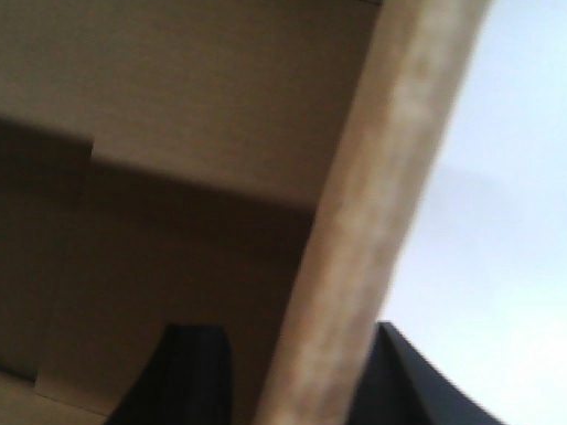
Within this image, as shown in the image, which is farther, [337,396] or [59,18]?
[59,18]

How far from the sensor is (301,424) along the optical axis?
2.78 inches

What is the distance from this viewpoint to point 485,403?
0.311 m

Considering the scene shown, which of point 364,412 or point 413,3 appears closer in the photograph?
point 413,3

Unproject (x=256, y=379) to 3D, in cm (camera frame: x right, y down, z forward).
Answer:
(-1.4, 8.5, 27.9)

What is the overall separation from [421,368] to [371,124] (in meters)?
0.046

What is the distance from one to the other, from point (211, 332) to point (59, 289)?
266 millimetres

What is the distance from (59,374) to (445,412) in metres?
0.307

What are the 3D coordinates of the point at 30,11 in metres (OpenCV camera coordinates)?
(-0.152, -0.120, 0.326)

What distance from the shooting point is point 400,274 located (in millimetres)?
309

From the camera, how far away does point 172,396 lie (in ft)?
0.276

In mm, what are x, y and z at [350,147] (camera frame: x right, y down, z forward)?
(8, -8, 67)

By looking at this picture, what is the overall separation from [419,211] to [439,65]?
0.250 metres

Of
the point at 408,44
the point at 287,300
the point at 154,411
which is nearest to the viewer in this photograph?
the point at 408,44

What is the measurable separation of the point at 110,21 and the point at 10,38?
0.213 ft

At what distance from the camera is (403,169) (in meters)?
0.061

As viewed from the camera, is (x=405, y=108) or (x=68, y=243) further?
(x=68, y=243)

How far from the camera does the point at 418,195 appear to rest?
11.61 inches

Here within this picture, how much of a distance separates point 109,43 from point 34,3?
0.176 feet

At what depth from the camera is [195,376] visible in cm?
9.0

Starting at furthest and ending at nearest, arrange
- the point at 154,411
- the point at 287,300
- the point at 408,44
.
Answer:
the point at 287,300 → the point at 154,411 → the point at 408,44

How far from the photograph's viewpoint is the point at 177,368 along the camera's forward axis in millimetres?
92

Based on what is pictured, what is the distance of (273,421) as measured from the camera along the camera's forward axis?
0.234 ft
